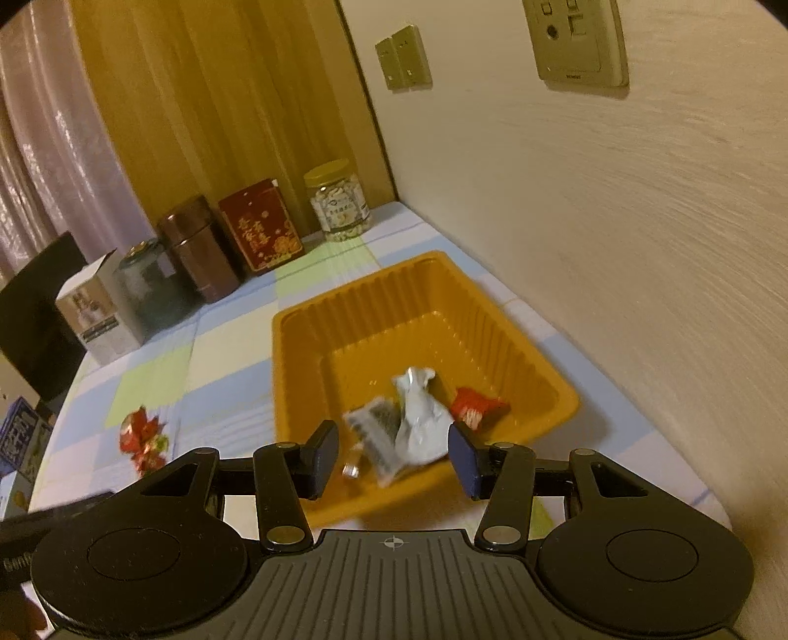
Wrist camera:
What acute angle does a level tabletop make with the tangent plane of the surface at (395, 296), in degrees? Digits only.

75

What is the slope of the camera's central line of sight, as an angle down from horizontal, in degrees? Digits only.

37

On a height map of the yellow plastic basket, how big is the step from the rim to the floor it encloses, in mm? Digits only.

65

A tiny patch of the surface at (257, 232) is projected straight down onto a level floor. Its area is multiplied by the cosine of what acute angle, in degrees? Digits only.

89

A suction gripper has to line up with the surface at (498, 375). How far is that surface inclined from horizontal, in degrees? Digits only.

75

